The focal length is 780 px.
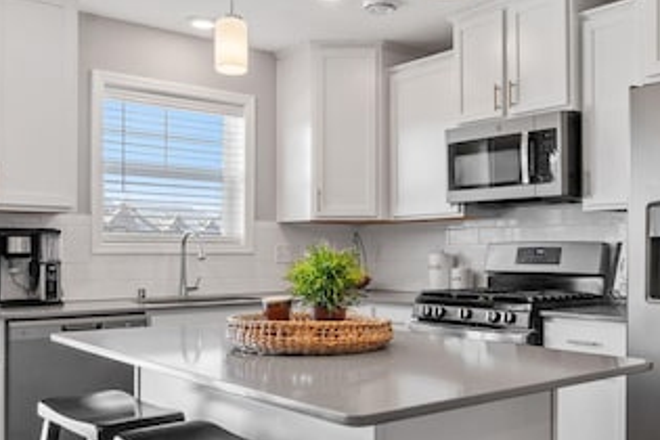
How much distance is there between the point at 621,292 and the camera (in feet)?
12.2

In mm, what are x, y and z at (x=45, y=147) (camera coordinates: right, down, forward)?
(-1344, -338, 3858)

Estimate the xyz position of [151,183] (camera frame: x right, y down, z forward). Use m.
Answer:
(-1.03, -0.21, 4.66)

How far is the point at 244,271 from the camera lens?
16.2ft

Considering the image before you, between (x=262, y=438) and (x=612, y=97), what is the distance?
7.78ft

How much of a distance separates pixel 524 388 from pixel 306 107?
11.6 feet

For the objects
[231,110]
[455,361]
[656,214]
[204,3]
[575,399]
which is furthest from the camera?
[231,110]

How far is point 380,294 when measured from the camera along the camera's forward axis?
15.9 ft

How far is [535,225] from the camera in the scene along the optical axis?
4202mm

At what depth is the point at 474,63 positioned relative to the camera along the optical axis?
13.4 feet

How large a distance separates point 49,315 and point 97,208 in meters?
1.00

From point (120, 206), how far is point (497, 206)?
2.12 metres

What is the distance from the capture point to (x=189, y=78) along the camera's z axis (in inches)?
188

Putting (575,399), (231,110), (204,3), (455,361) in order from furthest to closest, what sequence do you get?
(231,110), (204,3), (575,399), (455,361)

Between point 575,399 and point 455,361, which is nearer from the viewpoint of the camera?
point 455,361

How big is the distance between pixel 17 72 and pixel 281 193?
1.76 meters

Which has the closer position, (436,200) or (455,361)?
(455,361)

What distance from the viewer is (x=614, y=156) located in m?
3.48

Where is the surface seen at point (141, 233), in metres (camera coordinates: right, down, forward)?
(-1.07, 0.08, 4.58)

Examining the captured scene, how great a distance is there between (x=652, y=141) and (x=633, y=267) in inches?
18.1

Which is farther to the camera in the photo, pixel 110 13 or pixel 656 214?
pixel 110 13

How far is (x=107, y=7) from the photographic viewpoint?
14.0 ft

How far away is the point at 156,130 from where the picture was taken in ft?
15.4
